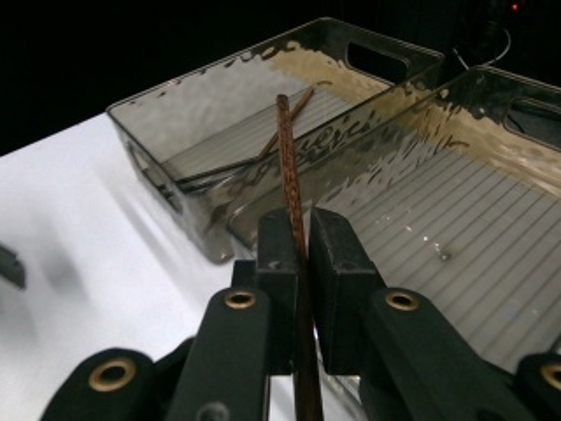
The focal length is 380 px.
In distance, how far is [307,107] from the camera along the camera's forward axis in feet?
1.410

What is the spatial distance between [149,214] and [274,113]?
183mm

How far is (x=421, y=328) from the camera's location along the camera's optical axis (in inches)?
2.43

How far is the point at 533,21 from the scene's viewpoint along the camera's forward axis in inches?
55.29

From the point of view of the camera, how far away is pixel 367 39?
1.269ft

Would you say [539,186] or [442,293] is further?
[539,186]

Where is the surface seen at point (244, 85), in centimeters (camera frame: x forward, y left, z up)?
(40.2, 3.8, 13.3)

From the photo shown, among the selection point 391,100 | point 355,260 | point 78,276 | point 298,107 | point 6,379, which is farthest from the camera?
point 298,107

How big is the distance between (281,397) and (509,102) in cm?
28.7

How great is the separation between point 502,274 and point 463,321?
49 mm

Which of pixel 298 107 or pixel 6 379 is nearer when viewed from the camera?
pixel 6 379

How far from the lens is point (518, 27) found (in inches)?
56.04

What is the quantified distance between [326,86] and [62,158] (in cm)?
31.5

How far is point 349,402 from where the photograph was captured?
20.3 centimetres

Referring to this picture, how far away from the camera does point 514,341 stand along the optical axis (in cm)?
23.5

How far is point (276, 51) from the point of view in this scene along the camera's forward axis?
406mm

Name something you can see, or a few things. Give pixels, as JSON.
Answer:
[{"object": "dark brown chopstick", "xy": [288, 167]}]

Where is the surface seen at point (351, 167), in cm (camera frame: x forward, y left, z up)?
(27.6, -5.0, 3.1)
